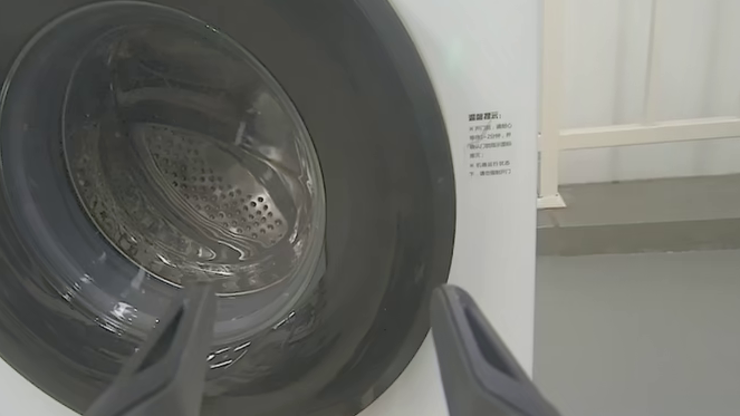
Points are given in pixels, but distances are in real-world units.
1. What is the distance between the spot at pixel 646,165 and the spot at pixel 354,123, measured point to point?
1247 millimetres
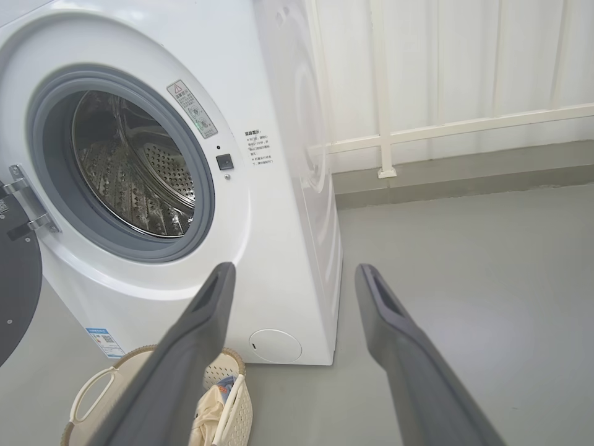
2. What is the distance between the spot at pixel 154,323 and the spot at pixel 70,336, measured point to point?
518 millimetres
